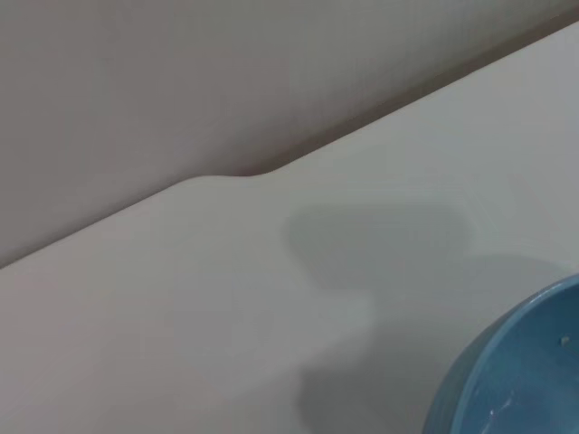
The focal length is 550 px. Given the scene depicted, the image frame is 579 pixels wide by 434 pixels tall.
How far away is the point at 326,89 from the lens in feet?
1.233

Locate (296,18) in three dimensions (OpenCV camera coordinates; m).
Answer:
(0.007, -0.114, 0.313)

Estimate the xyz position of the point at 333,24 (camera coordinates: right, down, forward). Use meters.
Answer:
(0.030, -0.116, 0.329)

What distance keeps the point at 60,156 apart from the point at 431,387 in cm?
24.5

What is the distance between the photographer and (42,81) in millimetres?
276

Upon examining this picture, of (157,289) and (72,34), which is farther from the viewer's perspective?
(157,289)

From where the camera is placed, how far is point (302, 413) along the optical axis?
0.981ft

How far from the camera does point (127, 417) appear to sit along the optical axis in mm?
317

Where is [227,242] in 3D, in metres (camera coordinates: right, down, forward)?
(-0.036, 0.015, 0.353)

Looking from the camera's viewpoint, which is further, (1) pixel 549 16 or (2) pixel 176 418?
(1) pixel 549 16

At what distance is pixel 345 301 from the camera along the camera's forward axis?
321 mm

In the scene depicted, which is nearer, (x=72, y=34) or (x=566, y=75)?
(x=72, y=34)

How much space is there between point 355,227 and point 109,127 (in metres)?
0.157

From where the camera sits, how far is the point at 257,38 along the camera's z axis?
31.2 centimetres

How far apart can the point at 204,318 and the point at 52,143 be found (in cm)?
13.4

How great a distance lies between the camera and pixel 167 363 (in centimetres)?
32.6

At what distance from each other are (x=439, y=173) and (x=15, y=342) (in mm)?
287

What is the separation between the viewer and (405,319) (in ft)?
1.015

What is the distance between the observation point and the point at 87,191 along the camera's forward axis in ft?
1.185

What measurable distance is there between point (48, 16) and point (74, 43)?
19 mm

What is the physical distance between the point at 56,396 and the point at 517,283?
0.274 m
